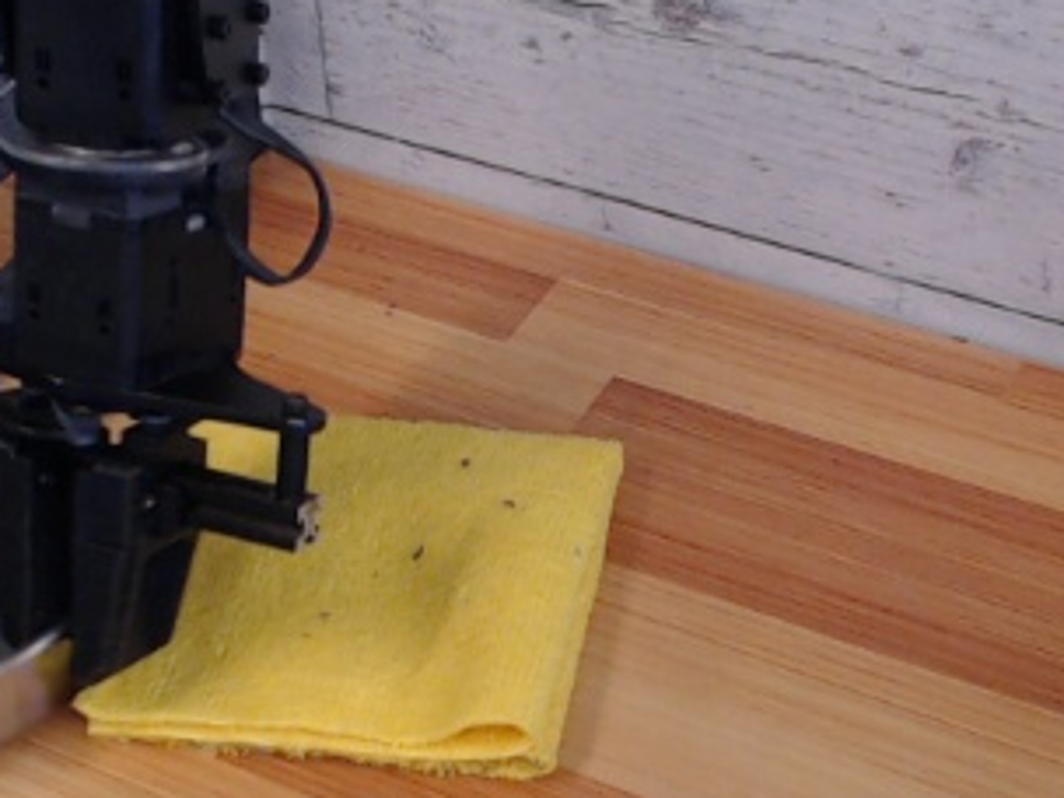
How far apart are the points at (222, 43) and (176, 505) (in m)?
0.092
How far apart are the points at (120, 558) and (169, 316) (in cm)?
5.0
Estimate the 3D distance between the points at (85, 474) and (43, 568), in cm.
2.4
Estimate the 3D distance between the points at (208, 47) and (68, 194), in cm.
4.0
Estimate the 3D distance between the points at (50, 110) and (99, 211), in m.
0.021
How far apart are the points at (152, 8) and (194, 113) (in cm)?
3.2
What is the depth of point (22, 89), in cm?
40.3
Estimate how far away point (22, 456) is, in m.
0.432
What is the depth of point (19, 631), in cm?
44.9
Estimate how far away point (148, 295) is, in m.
0.418
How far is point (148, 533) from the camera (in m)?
0.428
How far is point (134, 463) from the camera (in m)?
0.426
